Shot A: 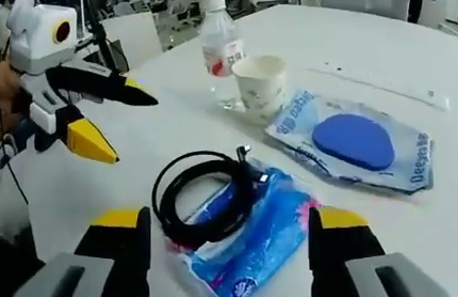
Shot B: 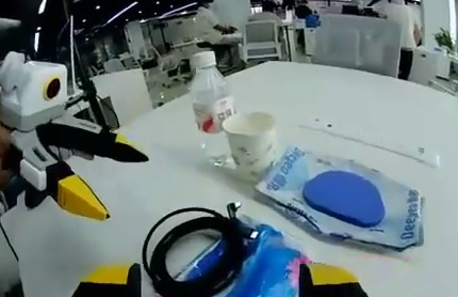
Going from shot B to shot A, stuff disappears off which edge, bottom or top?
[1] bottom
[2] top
2
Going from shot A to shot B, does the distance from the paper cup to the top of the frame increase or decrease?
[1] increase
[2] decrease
1
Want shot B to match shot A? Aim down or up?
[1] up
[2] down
2
